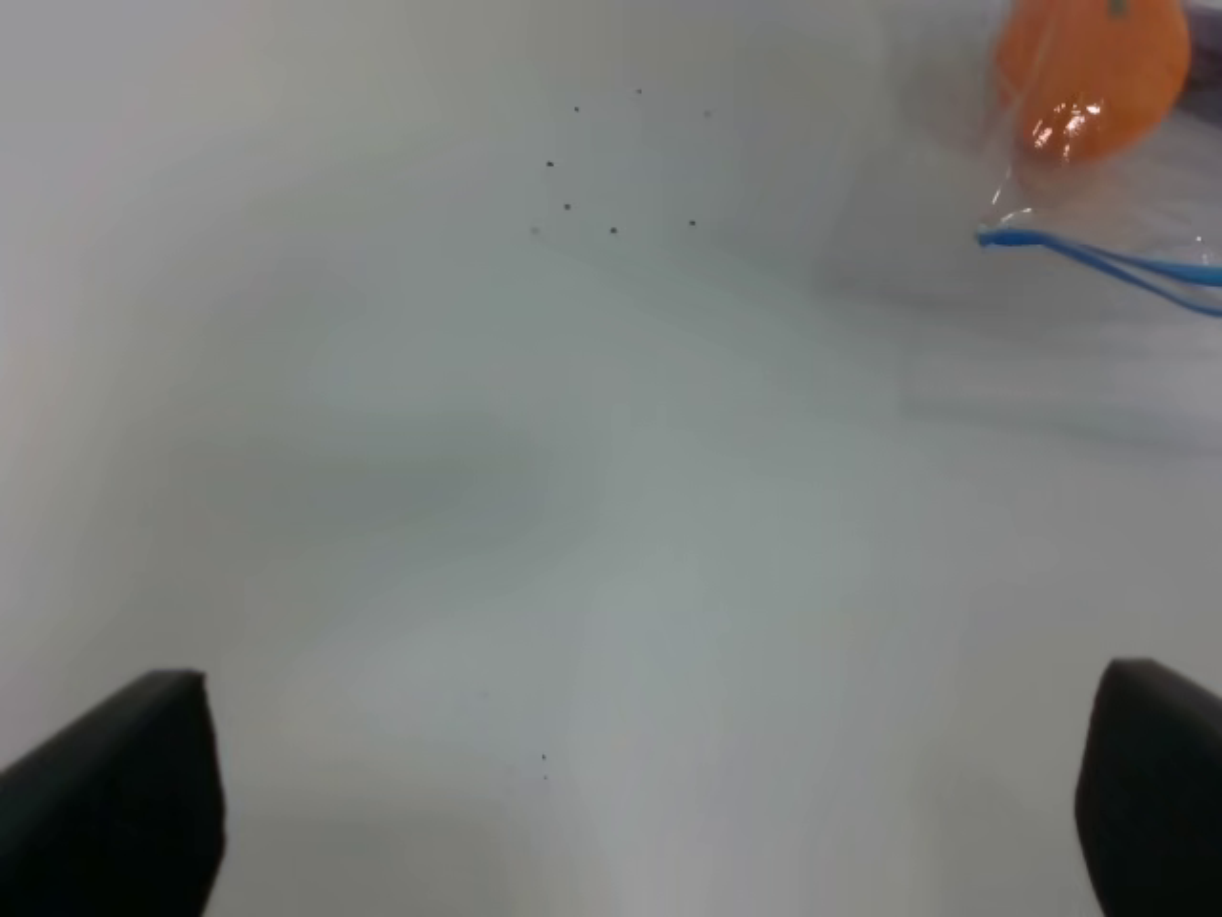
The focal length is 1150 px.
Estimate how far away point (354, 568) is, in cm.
42.4
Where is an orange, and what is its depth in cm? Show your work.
Location: (1093, 71)
Opposite edges: (999, 81), (1184, 81)
Apparent span = 1184 - 999 = 185 px
Physical span ~ 7.9 cm
Depth = focal length * physical span / apparent span = 1150 * 7.9 / 185 = 49.1 cm
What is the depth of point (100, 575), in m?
0.420
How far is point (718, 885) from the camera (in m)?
0.359
